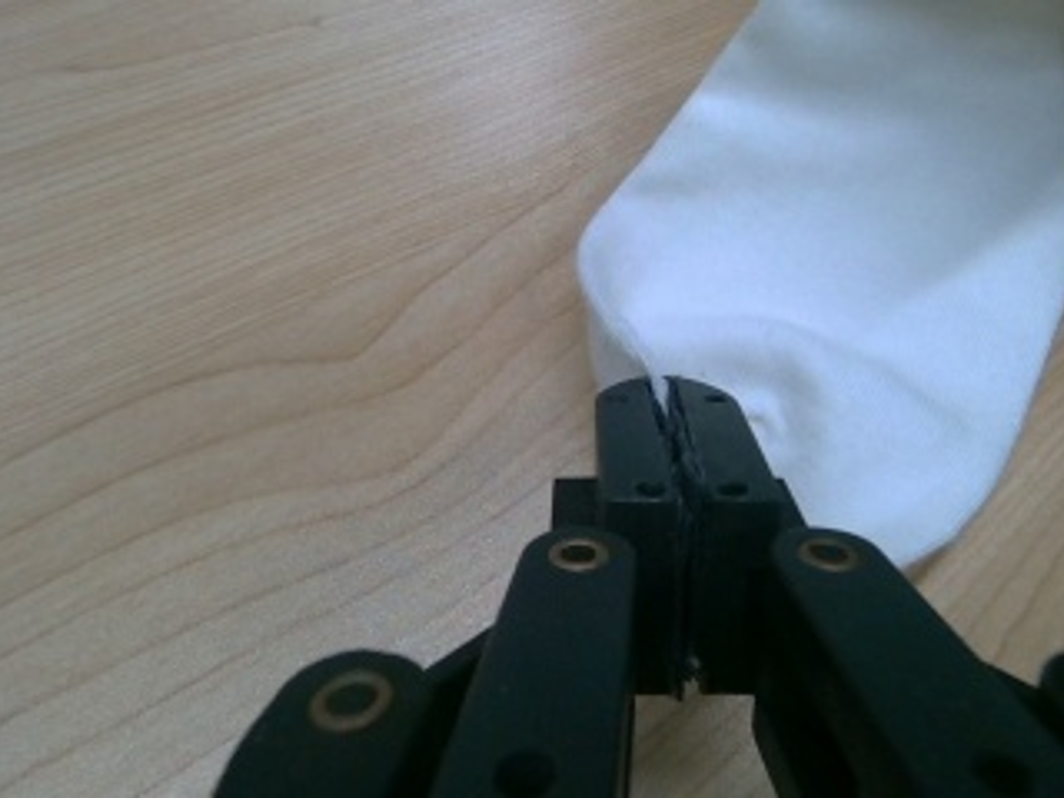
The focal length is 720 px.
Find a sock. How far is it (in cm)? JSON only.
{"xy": [836, 241], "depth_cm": 13.2}
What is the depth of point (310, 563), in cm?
11.2
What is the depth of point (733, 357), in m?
0.11
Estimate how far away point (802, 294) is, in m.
0.12
